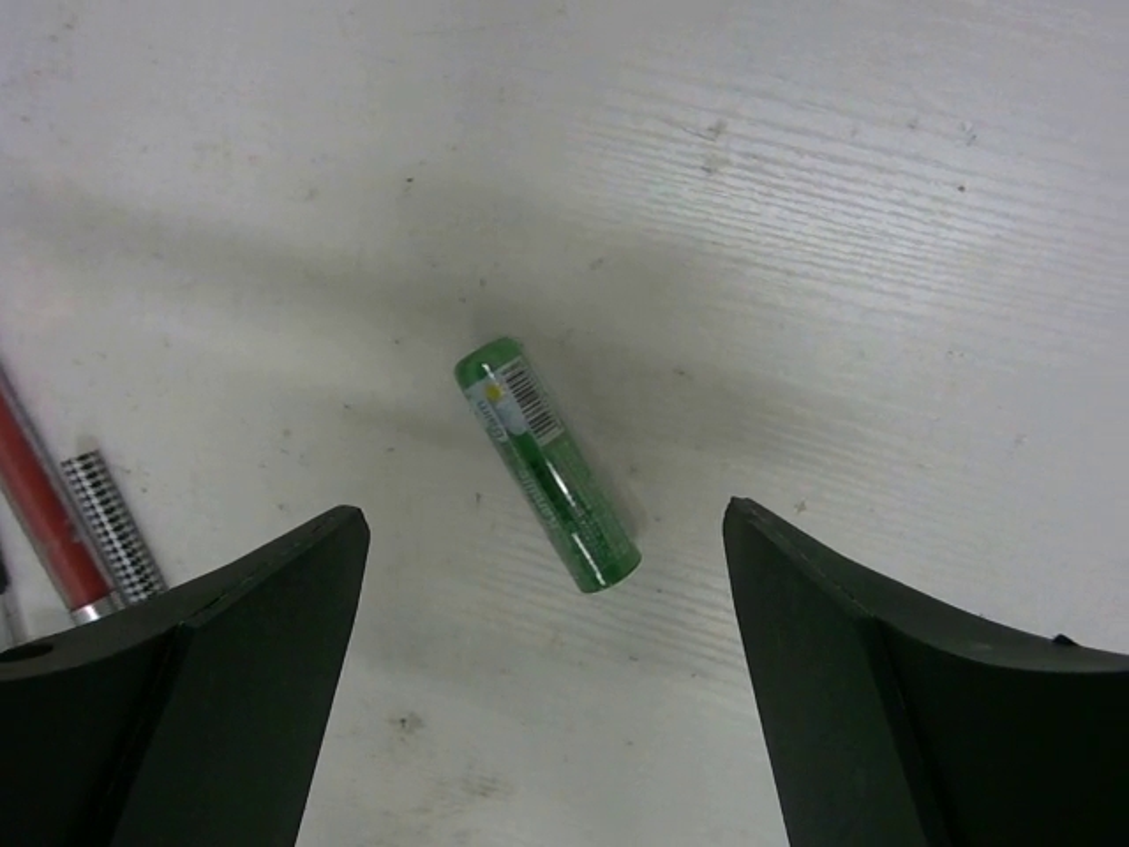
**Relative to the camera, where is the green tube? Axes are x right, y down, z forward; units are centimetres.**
(-1.3, -0.4, 16.9)

